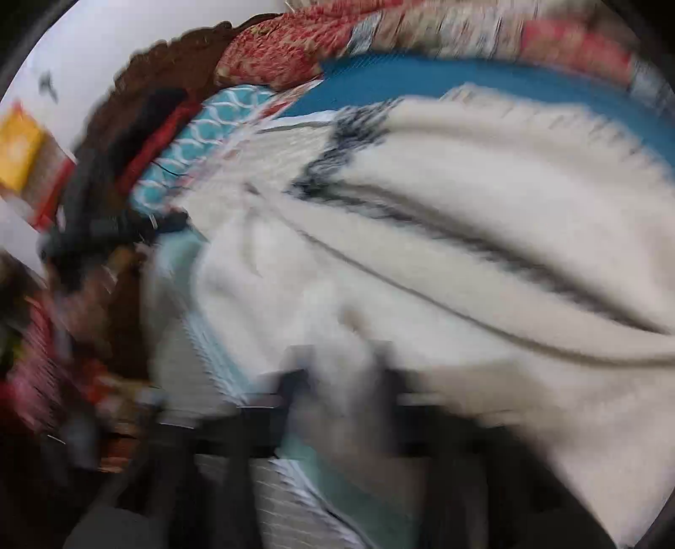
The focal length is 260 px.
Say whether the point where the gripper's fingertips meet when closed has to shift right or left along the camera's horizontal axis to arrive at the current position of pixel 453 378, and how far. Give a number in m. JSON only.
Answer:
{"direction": "right", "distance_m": 0.062}

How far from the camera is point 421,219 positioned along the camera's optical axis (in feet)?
0.612

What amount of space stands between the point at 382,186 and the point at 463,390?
0.161 metres

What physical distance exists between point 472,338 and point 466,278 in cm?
4.0

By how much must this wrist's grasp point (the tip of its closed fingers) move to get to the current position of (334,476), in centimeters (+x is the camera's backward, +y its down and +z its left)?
(-1.0, 9.0, 0.4)

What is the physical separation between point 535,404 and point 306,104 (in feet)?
2.280

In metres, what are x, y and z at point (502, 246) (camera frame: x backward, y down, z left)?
(-0.143, -0.027, -0.106)

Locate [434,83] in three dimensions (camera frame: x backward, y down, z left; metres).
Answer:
(-0.337, -0.368, -0.172)

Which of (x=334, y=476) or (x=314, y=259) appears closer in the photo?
(x=334, y=476)

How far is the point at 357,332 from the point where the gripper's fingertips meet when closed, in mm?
37

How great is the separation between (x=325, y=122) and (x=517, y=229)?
41.5cm

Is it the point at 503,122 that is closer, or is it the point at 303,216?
the point at 503,122

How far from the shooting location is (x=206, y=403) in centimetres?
21.9

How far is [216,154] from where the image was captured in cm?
67.5

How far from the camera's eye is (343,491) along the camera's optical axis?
0.433 feet

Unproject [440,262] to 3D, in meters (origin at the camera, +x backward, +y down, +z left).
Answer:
(-0.167, -0.017, -0.069)

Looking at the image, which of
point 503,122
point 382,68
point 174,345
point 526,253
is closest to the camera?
point 526,253

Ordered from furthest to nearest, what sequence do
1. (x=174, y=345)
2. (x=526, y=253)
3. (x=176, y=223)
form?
(x=174, y=345), (x=176, y=223), (x=526, y=253)

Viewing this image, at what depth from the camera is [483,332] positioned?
0.459ft

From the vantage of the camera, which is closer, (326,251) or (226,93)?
(326,251)

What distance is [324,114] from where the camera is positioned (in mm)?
436

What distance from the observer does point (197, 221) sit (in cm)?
43.2

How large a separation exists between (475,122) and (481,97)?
10.6cm

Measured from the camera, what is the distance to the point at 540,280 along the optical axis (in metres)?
0.126

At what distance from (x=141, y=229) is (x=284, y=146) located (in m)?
0.339

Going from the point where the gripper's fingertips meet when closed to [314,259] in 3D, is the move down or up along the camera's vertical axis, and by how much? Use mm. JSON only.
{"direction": "up", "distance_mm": 60}

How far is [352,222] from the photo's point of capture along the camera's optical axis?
0.717ft
